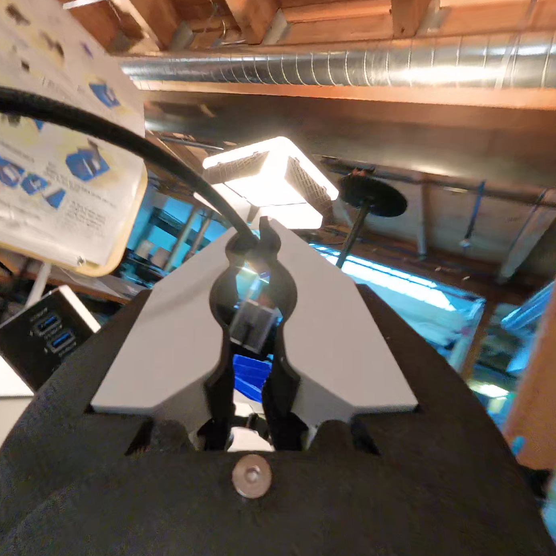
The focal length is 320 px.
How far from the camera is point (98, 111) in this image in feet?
1.61

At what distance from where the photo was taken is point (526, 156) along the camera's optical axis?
211.7cm

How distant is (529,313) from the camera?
4722mm

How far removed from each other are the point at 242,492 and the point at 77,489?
2.5 cm

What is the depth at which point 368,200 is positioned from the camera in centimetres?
182.3

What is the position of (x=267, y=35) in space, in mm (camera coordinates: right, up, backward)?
(-103, 2087, -2631)

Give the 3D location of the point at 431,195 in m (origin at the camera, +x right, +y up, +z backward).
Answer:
(1.970, 1.121, -4.363)

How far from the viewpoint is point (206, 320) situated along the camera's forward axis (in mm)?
84

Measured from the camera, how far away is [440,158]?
2220mm

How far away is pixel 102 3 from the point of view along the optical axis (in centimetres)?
335.3

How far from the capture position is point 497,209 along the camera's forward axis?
163.91 inches

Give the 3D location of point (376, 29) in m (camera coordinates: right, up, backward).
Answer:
(0.707, 1.855, -2.341)

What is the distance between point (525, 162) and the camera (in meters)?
2.12

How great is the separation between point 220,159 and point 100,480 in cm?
73.0
